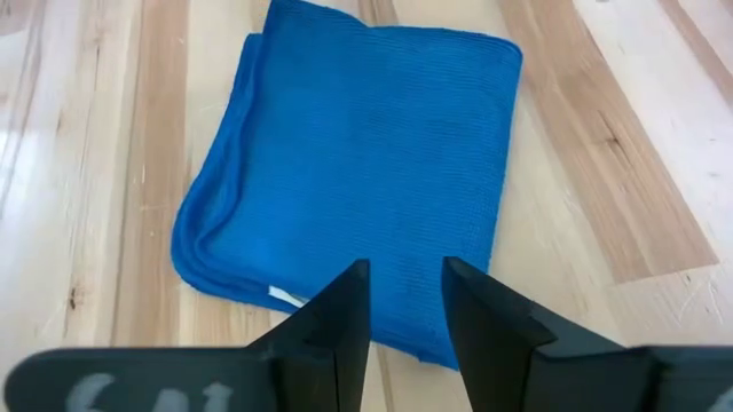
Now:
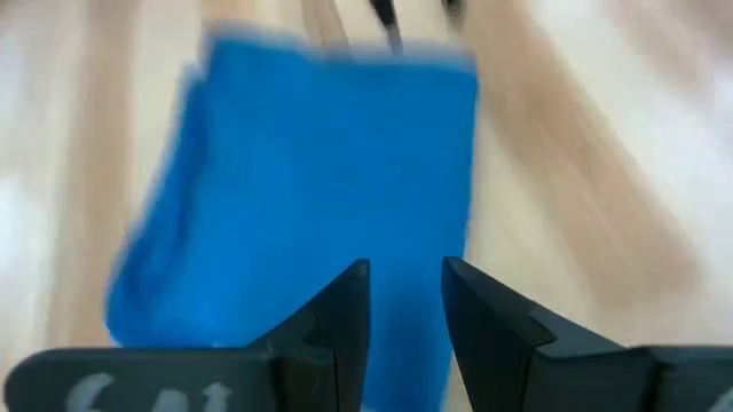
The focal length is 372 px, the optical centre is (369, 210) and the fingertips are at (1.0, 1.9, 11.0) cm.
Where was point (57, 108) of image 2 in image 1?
[121, 56]
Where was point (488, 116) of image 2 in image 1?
[526, 92]
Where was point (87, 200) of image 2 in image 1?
[148, 148]
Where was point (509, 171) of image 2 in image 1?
[540, 146]
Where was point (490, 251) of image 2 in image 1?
[518, 223]
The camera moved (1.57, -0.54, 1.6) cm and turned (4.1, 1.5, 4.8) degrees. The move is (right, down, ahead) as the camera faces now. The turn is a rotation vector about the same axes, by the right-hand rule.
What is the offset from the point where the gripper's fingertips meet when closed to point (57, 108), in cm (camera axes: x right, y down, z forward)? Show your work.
Same point in image 1: (121, 56)
Lens distortion: small
With the camera's turn undone = (121, 56) rotated by (-4.1, -1.5, -4.8) degrees = (102, 105)
Parallax in x = 102 − 57 = 45 px
Pixels from centre = 102 − 369 = -267 px
Depth = (focal length × move right − pixels from centre × move ahead) ÷ parallax = (372 × 1.57 − (-267) × 1.6) ÷ 45 = (584.04 − (-427.2)) ÷ 45 = 1011.24 ÷ 45 = 22.5 cm
Right of the camera ≈ -19.1 cm
Down from the camera ≈ -6.2 cm
Offset = (right, down, depth) − fingertips = (-19.1, -6.2, 22.5) − (1.0, 1.9, 11.0) = (-20.1, -8.1, 11.5) cm
Between the fingers? no
